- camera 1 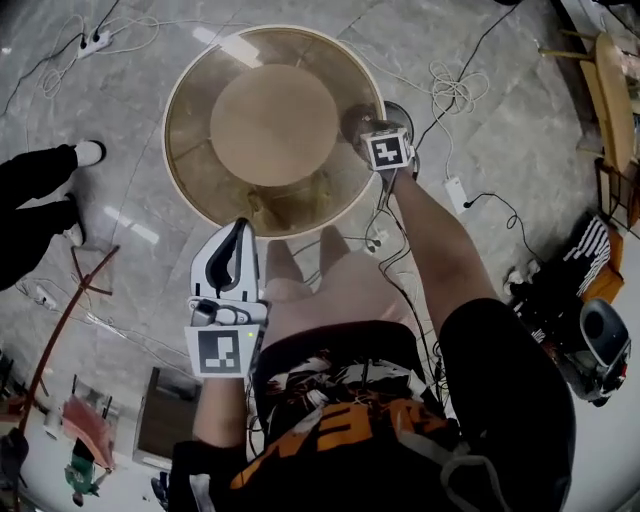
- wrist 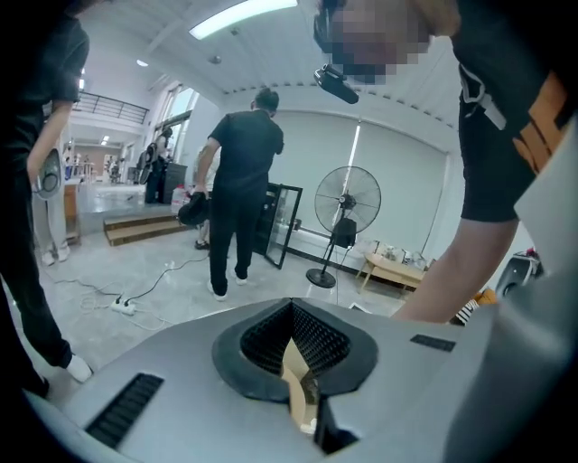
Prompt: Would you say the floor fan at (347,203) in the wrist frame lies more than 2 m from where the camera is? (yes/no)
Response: No.

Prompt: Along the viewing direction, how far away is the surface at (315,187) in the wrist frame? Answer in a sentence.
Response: The camera sees the surface at (315,187) in the wrist frame at a depth of 2.29 m.

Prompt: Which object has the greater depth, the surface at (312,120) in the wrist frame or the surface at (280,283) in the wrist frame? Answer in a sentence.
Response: Between the surface at (312,120) in the wrist frame and the surface at (280,283) in the wrist frame, the object deeper in the scene is the surface at (312,120) in the wrist frame.

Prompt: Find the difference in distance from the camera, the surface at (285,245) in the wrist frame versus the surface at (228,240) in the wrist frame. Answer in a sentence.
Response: The depth gap between the surface at (228,240) in the wrist frame and the farther surface at (285,245) in the wrist frame is 0.71 m.

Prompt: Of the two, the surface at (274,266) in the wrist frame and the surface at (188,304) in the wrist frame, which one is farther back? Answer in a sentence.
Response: Of the surface at (274,266) in the wrist frame and the surface at (188,304) in the wrist frame, the more remote from the camera is the surface at (274,266) in the wrist frame.

